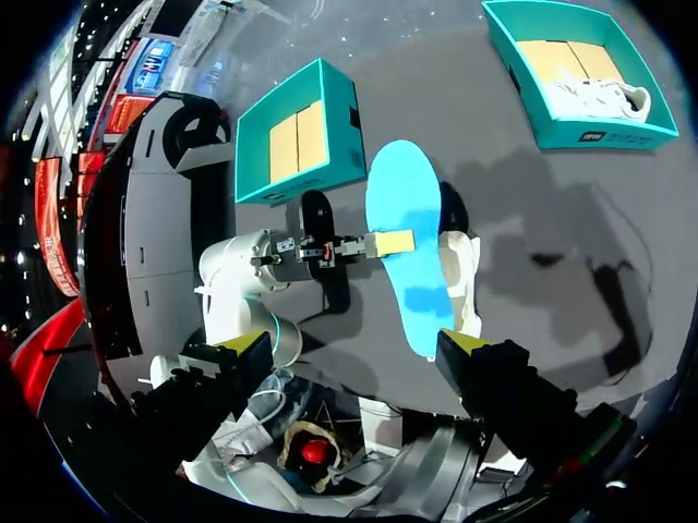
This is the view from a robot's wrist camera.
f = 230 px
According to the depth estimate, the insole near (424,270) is 0.237m from the camera.
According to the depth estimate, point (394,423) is 0.792m from the camera.
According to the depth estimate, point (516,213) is 0.357m from the camera.
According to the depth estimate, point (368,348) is 0.570m from the camera.
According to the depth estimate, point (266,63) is 1.920m from the camera.
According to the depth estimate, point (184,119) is 1.810m from the camera.
